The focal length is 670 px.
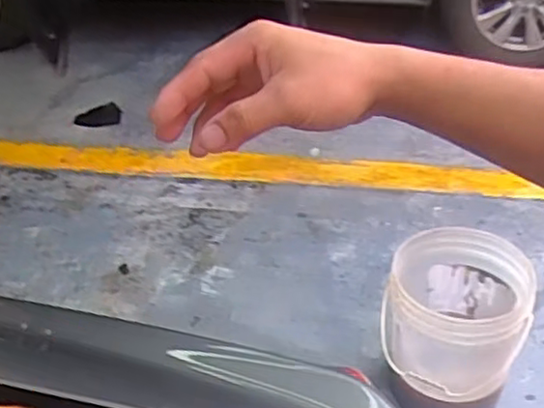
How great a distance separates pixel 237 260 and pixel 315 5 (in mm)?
990

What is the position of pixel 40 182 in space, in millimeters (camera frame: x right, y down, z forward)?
(-743, -70, 2208)

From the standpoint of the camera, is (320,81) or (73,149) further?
(73,149)

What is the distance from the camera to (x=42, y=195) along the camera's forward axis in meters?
2.164

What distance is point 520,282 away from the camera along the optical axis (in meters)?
1.396

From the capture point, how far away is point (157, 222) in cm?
203.8

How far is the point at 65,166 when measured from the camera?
2254 mm

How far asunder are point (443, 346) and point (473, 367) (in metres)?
0.073

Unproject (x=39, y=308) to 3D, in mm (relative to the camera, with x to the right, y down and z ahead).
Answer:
(-195, 88, 576)

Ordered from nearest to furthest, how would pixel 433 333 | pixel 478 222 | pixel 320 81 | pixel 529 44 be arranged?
1. pixel 320 81
2. pixel 433 333
3. pixel 478 222
4. pixel 529 44

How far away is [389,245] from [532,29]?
117.9 cm

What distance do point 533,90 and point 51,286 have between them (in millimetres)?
1678

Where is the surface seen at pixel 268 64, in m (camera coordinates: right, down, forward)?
(-0.002, -0.084, 0.408)

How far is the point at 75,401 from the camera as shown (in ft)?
1.408

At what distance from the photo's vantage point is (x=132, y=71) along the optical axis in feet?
8.829

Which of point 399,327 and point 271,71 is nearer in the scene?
point 271,71

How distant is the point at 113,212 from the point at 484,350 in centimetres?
123.1

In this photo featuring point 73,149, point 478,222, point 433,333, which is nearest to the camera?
point 433,333

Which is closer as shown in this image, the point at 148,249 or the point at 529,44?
the point at 148,249

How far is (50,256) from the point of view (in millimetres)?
1963

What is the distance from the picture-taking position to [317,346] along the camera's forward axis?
1.674 m

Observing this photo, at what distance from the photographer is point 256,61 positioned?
413 mm

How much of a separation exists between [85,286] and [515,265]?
1125 mm
